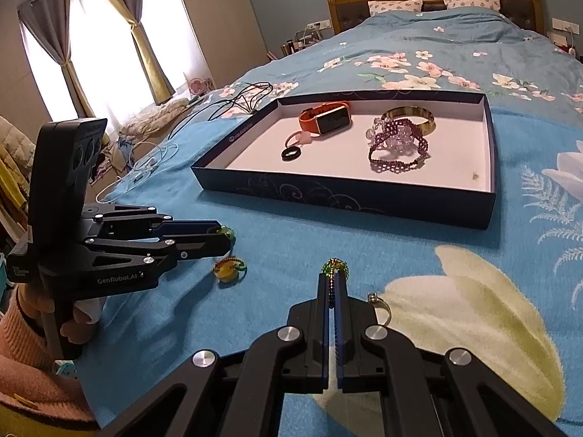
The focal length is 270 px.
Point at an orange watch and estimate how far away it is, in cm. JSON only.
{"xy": [326, 117], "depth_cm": 30.2}
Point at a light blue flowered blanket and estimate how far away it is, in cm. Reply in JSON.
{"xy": [479, 302], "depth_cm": 12.8}
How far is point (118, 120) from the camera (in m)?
1.784
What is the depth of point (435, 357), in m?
0.070
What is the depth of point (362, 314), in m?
0.093
